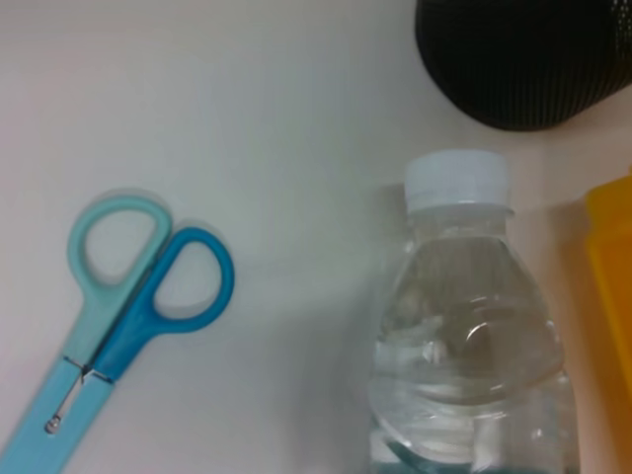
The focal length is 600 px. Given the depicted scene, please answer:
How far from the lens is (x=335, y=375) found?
20.0 cm

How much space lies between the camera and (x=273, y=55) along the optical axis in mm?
212

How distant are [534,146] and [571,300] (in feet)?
0.192

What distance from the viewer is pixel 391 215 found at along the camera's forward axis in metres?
0.212

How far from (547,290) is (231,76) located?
0.447 feet

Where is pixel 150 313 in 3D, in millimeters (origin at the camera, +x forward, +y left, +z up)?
(187, 54, -23)

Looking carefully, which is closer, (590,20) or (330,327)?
(590,20)

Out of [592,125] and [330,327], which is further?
[592,125]

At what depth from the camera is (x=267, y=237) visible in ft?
0.663

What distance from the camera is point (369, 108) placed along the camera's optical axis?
21.6 centimetres

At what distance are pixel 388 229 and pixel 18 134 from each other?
12.5 centimetres

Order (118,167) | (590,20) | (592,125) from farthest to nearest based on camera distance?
(592,125) → (118,167) → (590,20)

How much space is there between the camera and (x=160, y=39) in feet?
0.674

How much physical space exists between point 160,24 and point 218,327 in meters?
0.105

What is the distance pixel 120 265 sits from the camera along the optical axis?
7.53 inches

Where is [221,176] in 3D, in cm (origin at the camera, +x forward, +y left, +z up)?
(20.2, 3.4, 2.1)

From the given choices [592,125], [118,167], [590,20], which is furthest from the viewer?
[592,125]

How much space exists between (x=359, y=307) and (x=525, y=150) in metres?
0.087

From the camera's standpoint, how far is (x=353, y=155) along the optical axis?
0.212m

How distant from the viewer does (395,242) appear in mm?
211

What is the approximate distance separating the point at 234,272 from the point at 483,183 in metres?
0.084

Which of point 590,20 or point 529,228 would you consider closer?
point 590,20

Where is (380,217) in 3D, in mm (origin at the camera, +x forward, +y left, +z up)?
(211, -20, 7)
